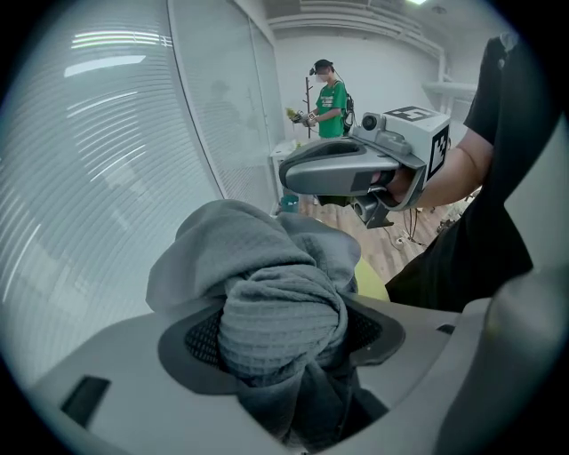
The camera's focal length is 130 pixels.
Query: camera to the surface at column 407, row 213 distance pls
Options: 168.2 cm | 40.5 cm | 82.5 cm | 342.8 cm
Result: 168.2 cm
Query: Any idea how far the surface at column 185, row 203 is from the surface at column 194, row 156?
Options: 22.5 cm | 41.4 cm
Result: 22.5 cm
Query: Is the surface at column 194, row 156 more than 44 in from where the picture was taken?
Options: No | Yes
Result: No
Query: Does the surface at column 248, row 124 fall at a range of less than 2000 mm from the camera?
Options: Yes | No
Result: Yes
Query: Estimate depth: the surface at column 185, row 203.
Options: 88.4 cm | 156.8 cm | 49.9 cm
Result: 49.9 cm
